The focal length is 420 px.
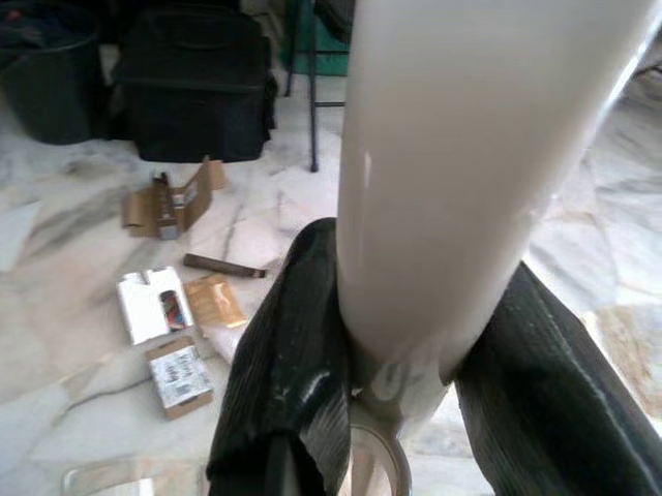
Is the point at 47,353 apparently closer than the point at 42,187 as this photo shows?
Yes

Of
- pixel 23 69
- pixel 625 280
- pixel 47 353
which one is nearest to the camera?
pixel 47 353

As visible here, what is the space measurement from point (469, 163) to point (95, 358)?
2.951ft

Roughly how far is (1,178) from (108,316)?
51.2 centimetres

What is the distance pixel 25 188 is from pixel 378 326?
4.044 ft

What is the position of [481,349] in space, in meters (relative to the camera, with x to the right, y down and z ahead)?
(0.022, 0.016, 0.063)

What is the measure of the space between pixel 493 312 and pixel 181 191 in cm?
111.1

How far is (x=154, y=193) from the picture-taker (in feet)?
3.326

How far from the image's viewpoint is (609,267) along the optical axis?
117.7 cm

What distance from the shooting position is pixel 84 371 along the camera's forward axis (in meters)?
0.777

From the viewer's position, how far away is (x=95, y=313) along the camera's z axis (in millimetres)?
847

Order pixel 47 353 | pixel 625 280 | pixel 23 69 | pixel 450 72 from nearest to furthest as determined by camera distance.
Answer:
pixel 450 72 < pixel 47 353 < pixel 23 69 < pixel 625 280

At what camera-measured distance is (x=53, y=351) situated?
792 millimetres

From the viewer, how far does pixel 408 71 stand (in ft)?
0.190

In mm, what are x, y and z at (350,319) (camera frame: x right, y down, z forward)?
(3, 11, 61)

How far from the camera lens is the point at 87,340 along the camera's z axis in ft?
2.665

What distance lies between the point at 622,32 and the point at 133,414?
854 mm

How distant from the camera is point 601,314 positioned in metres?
1.056

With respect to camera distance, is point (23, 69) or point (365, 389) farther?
point (23, 69)

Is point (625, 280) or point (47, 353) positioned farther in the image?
point (625, 280)

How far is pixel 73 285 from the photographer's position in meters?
0.878

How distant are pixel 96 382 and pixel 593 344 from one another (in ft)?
2.888

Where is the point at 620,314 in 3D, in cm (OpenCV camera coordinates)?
(73.8, 18.2, 106.7)
